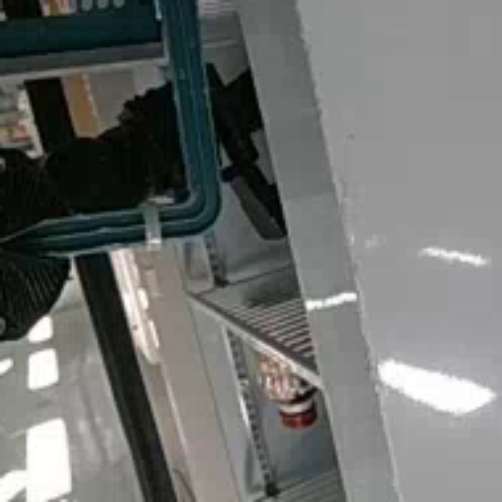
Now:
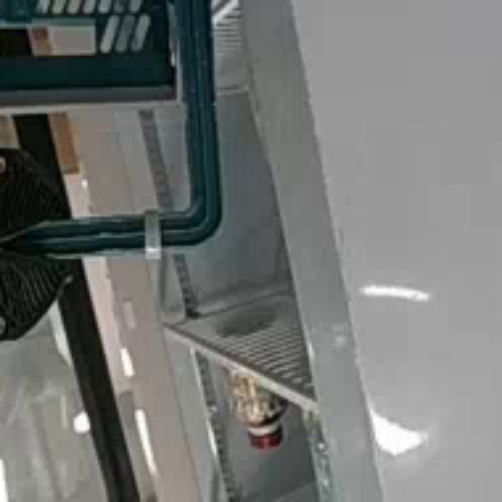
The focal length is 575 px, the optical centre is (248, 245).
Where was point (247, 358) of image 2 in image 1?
[268, 332]
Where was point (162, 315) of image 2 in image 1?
[188, 284]
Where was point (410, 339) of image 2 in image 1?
[443, 322]
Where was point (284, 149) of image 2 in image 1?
[271, 73]
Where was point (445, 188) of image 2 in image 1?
[491, 120]
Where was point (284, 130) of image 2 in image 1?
[269, 47]
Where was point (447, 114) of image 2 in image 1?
[496, 17]
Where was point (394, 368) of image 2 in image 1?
[421, 361]
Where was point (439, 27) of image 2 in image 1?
out of view
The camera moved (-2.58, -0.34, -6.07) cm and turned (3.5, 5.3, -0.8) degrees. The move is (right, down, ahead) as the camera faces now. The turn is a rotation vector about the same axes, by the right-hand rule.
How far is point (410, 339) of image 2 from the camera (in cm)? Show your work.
Match in image 1: (443, 322)
Lens distortion: small
With the camera's turn undone = (443, 322) rotated by (-3.5, -5.3, 0.8) degrees = (386, 358)
Parallax in x = 386 - 410 = -24 px
Pixels from centre = 386 - 248 = 138 px
Depth = (focal length * move right - pixels from centre * move ahead) / parallax = (575 * (-2.58) - 138 * (-6.07)) / (-24) = (-1483.5 - (-837.66)) / (-24) = -645.84 / (-24) = 26.9 cm
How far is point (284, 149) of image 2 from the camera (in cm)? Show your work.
Match in image 1: (271, 73)
Lens distortion: small
With the camera's turn undone = (271, 73) rotated by (-3.5, -5.3, 0.8) degrees = (220, 111)
Parallax in x = 220 - 284 = -64 px
Pixels from centre = 220 - 248 = -28 px
Depth = (focal length * move right - pixels from centre * move ahead) / parallax = (575 * (-2.58) - (-28) * (-6.07)) / (-64) = (-1483.5 - 169.96) / (-64) = -1653.46 / (-64) = 25.8 cm
